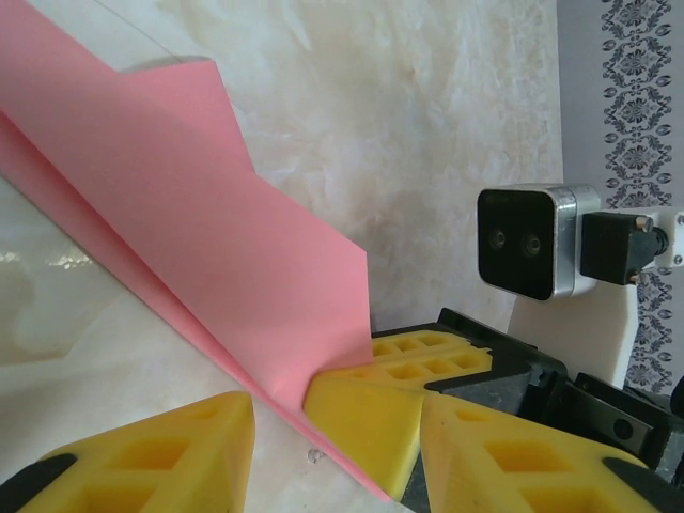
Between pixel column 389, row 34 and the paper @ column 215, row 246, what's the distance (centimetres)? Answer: around 15.5 centimetres
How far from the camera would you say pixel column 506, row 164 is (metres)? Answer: around 0.350 metres
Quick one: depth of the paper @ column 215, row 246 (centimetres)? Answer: around 11.7 centimetres
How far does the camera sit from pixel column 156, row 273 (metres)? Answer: around 0.113 metres
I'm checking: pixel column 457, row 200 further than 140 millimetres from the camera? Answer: yep
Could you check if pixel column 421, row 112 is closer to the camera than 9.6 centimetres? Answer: nope
